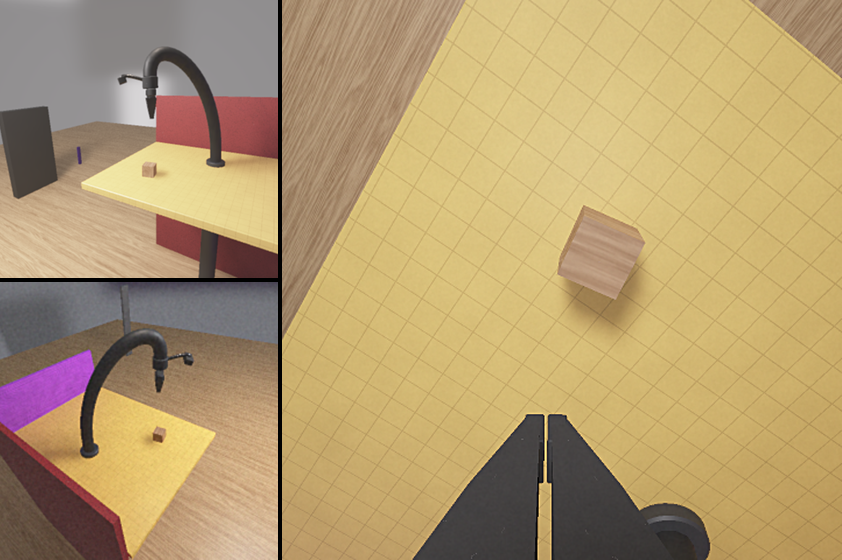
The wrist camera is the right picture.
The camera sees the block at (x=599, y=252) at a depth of 35.5cm.
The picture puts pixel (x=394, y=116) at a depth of 119.7cm.
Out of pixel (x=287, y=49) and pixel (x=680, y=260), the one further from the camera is pixel (x=287, y=49).
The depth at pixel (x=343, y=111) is 119.7cm.
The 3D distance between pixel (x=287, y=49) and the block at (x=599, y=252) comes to 124.8cm.
